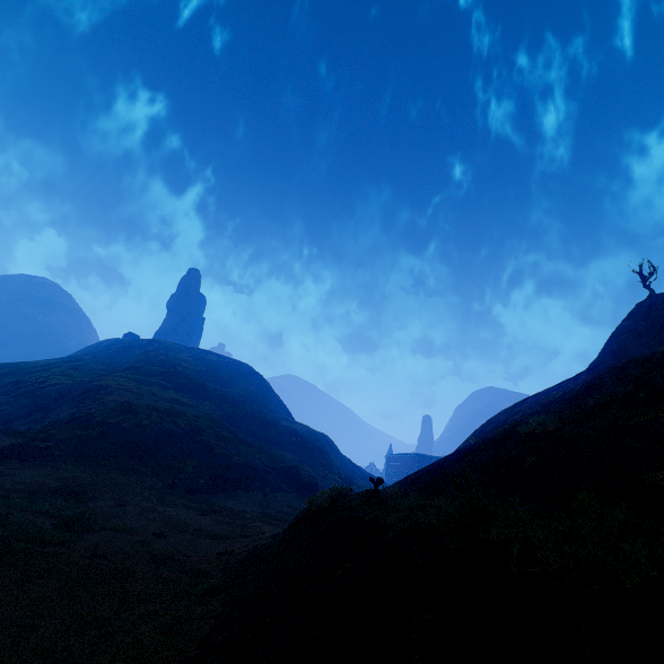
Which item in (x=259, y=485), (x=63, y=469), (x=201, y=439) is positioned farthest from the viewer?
(x=201, y=439)

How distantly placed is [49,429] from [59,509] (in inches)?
594

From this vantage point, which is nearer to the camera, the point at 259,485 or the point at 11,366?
the point at 259,485

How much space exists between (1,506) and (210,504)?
11.6 m

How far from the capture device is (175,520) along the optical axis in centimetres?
1597

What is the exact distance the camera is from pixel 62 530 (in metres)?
10.7

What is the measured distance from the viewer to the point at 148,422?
100ft

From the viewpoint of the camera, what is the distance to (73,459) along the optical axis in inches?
906

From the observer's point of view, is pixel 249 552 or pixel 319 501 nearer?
pixel 319 501

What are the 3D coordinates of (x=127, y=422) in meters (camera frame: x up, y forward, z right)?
(-7.39, 28.95, -16.66)

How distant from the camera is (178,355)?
72935 millimetres

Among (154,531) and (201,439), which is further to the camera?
(201,439)

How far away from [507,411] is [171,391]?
4436 centimetres

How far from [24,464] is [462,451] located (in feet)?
79.4

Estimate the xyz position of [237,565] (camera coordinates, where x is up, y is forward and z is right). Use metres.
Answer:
(-5.98, 9.22, -2.43)

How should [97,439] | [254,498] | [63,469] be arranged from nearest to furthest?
[63,469] < [97,439] < [254,498]

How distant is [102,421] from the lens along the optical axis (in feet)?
93.8

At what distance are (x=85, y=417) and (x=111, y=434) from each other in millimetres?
4173

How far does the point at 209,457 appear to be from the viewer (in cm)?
3096

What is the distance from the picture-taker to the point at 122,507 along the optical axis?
54.5 ft

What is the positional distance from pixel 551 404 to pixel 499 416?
18755mm

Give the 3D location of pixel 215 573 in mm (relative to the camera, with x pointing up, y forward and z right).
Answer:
(-5984, 8911, -2908)

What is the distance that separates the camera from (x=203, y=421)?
130 feet
